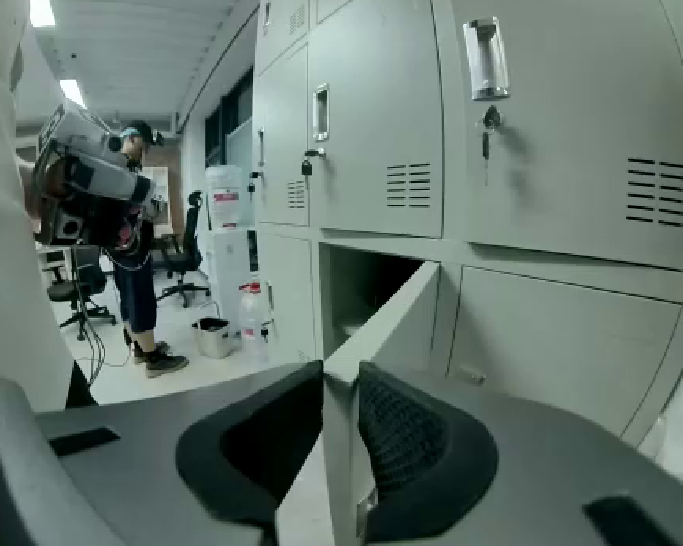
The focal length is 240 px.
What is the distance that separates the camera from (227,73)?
2131mm

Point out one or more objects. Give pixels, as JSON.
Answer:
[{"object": "door", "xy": [391, 323]}]

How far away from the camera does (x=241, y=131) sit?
2.492 m

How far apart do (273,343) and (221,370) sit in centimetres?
94.3

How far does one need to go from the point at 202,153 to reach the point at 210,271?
298.0 centimetres

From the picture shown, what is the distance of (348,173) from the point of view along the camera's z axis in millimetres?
375

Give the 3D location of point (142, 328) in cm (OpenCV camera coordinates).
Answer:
(-124.8, 37.3, 123.3)

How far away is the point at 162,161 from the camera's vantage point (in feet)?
11.941

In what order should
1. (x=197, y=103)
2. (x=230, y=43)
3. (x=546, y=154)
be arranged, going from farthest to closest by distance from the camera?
1. (x=197, y=103)
2. (x=230, y=43)
3. (x=546, y=154)

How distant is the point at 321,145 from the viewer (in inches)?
15.85

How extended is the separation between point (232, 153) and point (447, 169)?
3.342 m

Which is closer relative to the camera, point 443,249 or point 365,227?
point 443,249

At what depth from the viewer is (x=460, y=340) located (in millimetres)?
301

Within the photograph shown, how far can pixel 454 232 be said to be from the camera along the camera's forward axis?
279 mm

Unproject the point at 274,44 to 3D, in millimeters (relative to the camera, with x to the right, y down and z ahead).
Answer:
(-189, -625, 471)

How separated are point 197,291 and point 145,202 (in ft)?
10.164

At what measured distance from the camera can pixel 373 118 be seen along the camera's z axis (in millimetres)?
315

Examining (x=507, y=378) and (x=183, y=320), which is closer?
(x=507, y=378)
